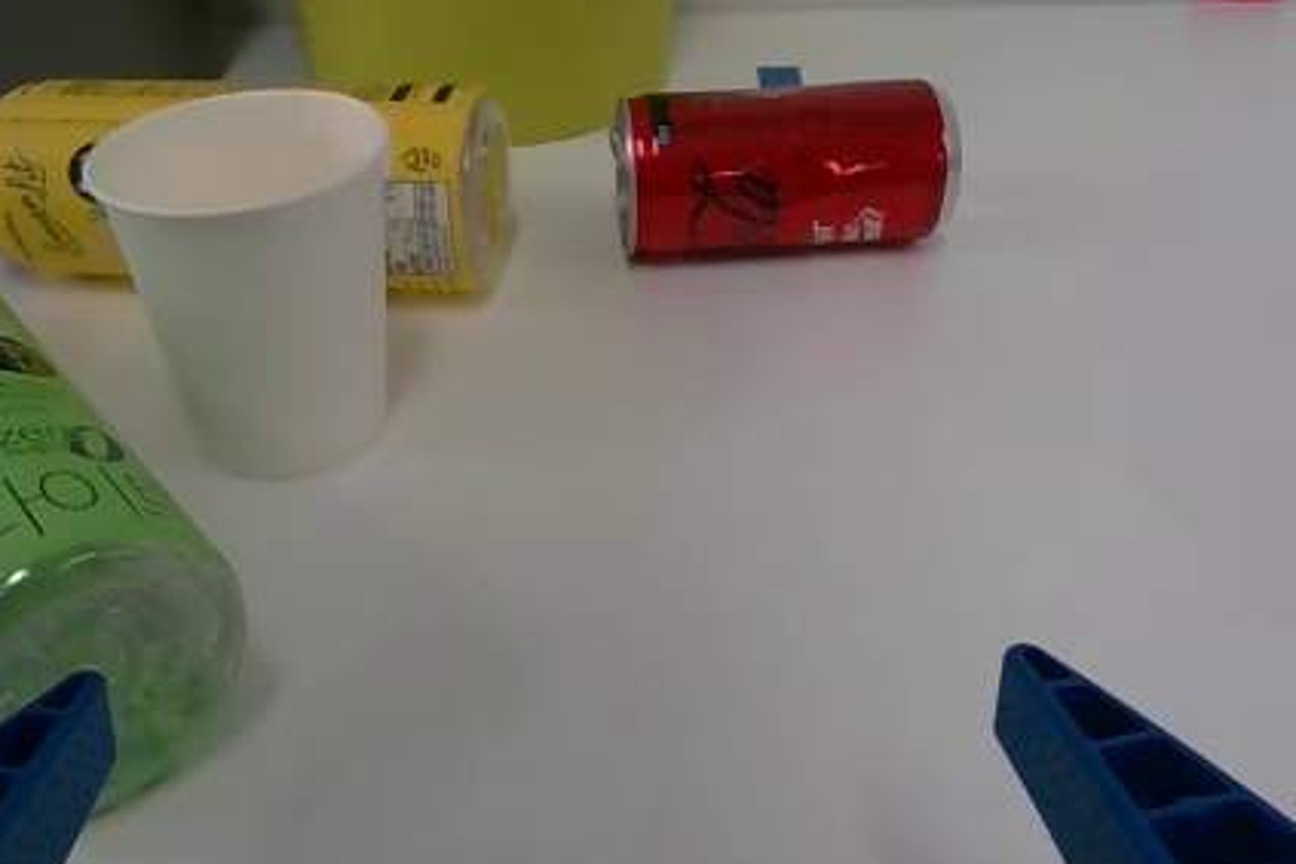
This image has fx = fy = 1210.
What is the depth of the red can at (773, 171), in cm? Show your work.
Physical span ≈ 10.6 cm
Edge pixels: (617, 182), (956, 159)
Span in pixels = √((956 − 617)² + (182 − 159)²) = 340 px
Distance = focal length × physical span / span in pixels = 1210 × 10.6 / 340 = 37.7 cm
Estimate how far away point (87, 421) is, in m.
0.238
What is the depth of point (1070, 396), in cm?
32.7
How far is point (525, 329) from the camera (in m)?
0.367
